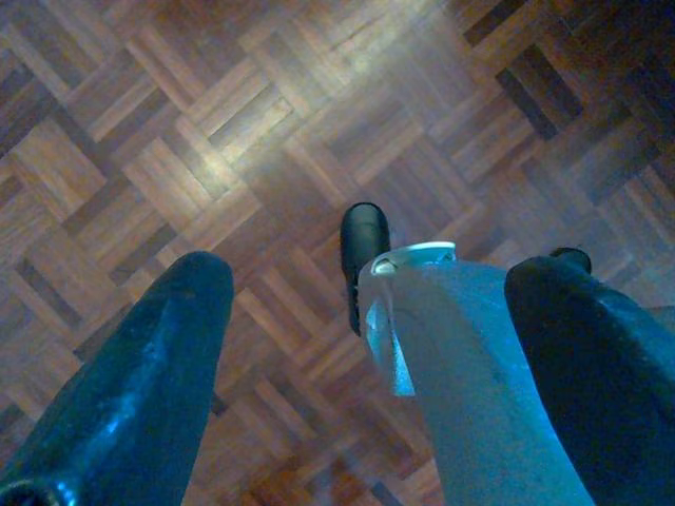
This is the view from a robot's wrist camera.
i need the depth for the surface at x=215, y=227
63.6 cm

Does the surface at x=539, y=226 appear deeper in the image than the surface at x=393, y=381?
yes

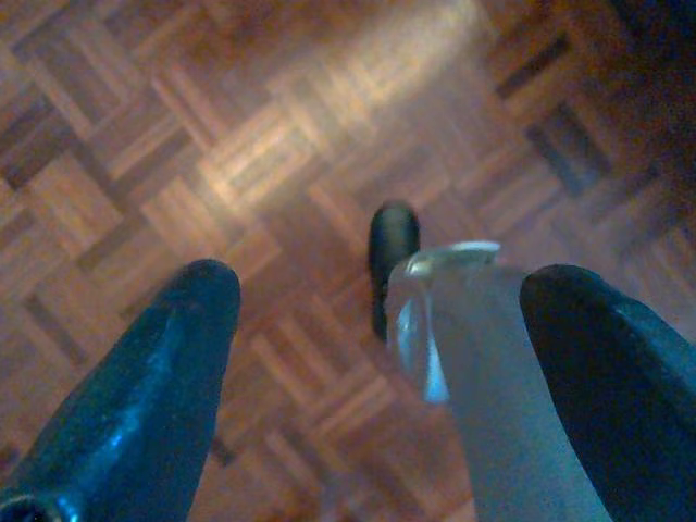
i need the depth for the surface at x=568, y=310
8.4 cm

